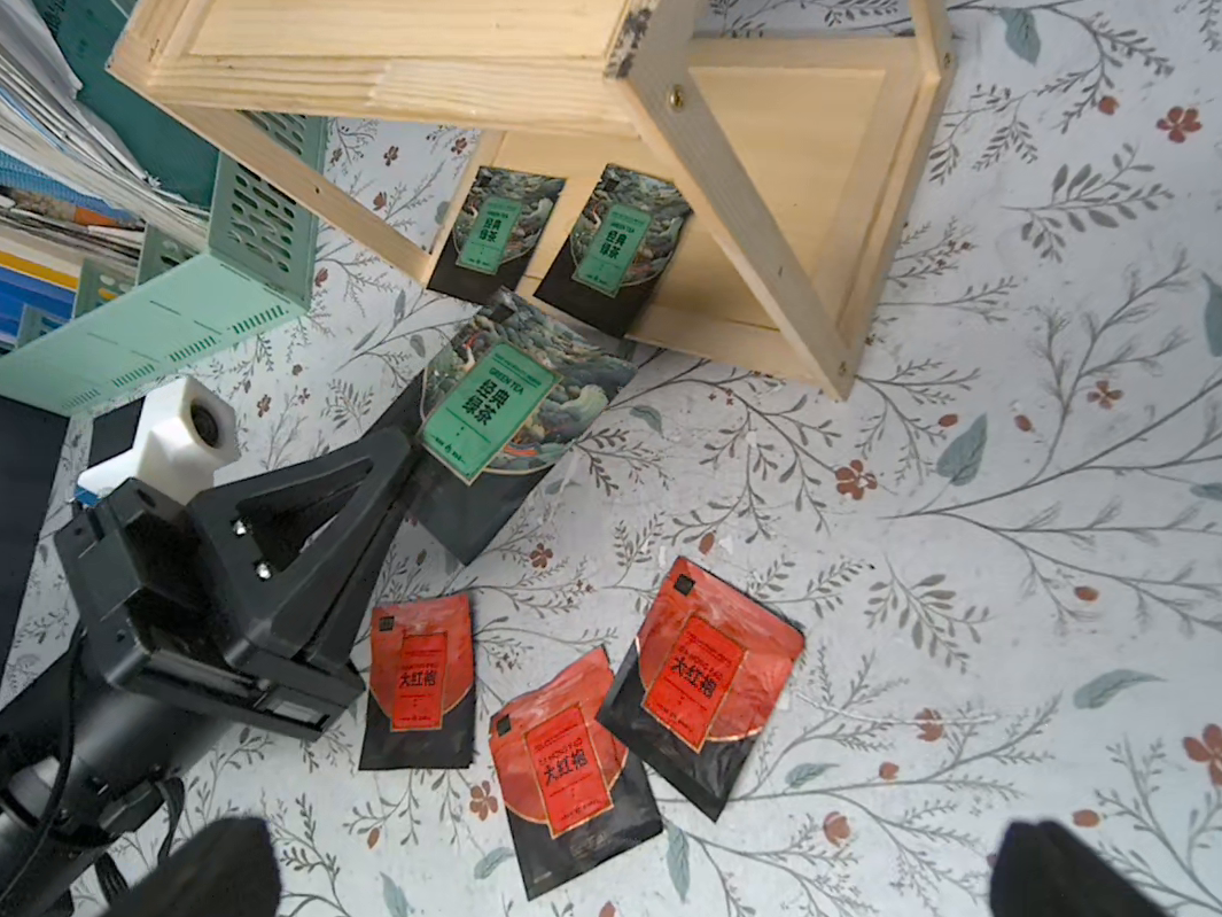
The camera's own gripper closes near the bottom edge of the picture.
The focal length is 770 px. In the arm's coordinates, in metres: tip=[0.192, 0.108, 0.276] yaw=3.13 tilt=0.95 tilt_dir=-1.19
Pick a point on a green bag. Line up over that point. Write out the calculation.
Green bag: at (497, 414)
Going straight down, the gripper lands at: (954, 795)
Gap right in the image: about -0.118 m
Gap up in the image: about 0.118 m
Image right, in the arm's axes = (cos(yaw), sin(yaw)) = (cos(3.13), sin(3.13)) = (-1.000, 0.012)
Image up, in the arm's axes = (-sin(yaw), cos(yaw)) = (-0.012, -1.000)
Move = gap right * image right + gap up * image up = -0.118 * (-1.000, 0.012) + 0.118 * (-0.012, -1.000) = (0.117, -0.119) m
Goal = tip + move = (0.192, 0.108) + (0.117, -0.119) = (0.309, -0.011) m
Length of the move = sqrt(0.117^2 + (-0.119)^2) = 0.167 m
Already lined up (within 0.02 m)? 0.167 >= 0.02, so no
